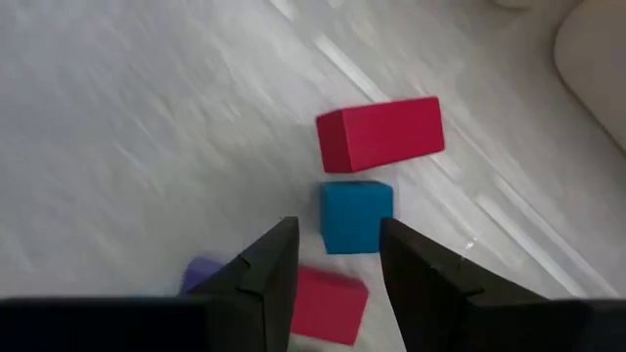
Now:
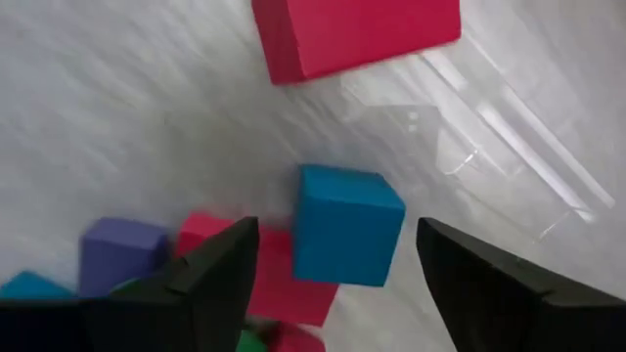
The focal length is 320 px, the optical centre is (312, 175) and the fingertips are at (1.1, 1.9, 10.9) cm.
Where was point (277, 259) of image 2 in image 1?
[316, 284]
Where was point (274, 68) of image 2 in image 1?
[327, 162]
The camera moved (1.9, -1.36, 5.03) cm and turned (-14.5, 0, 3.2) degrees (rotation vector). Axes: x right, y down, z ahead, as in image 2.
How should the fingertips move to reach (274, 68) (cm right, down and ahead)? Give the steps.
Match in image 1: (327, 162)
Lens distortion: small
Corrected for the turn = (327, 162) rotated by (14.5, 0, -3.2) degrees = (325, 77)
Shift in x = 325 − 274 = 51 px
Pixels from centre = 325 − 312 = 13 px
Depth = (focal length × move right − pixels from centre × move ahead) ÷ shift = (320 × 1.9 − 13 × 5.03) ÷ 51 = (608 − 65.39) ÷ 51 = 542.61 ÷ 51 = 10.6 cm
Right of the camera = (x − centre x) × depth ÷ focal length = (274 − 312) × 10.6 ÷ 320 = -1.3 cm
Down from the camera = (y − centre y) × depth ÷ focal length = (68 − 175) × 10.6 ÷ 320 = -3.5 cm
From the fingertips = (right, down, depth) − fingertips = (-1.3, -3.5, 10.6) − (1.1, 1.9, 10.9) = (-2.4, -5.4, -0.3) cm
If I closed now, would that point be between the fingertips? no
